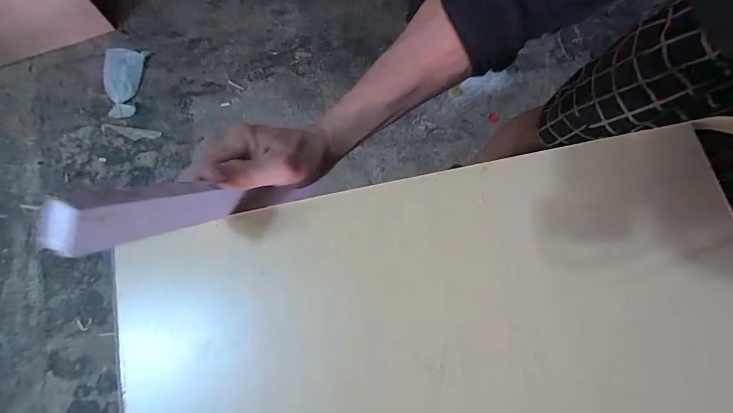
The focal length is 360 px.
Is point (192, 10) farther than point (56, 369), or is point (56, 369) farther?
point (192, 10)

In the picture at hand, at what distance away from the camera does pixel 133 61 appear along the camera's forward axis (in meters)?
1.222

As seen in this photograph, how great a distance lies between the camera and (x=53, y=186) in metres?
1.131

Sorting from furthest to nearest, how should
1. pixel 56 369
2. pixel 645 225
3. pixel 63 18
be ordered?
pixel 63 18
pixel 56 369
pixel 645 225

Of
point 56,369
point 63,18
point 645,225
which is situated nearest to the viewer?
point 645,225

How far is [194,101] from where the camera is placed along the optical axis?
1.208 meters

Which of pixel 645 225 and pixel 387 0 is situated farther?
pixel 387 0

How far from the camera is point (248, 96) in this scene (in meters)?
1.226

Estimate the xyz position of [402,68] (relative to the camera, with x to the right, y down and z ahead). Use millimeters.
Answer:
(33, -129, 332)

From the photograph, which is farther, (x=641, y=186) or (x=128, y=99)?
(x=128, y=99)

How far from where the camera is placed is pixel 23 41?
117.4cm

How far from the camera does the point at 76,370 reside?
1014 mm

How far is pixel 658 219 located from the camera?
11.59 inches

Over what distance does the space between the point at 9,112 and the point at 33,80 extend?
0.416 feet

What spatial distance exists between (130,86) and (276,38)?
519mm

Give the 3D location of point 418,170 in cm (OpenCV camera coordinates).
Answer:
(18.0, -12.5, 122.1)

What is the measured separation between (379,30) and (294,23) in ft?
1.026

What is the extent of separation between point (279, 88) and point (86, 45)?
2.294ft

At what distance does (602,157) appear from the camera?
0.991 feet

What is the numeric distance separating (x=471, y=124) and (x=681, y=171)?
3.271 feet

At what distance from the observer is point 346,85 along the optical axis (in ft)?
4.167

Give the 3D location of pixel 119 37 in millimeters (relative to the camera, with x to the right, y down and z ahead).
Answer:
(-877, -599, 1264)

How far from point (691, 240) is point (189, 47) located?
144.7 centimetres
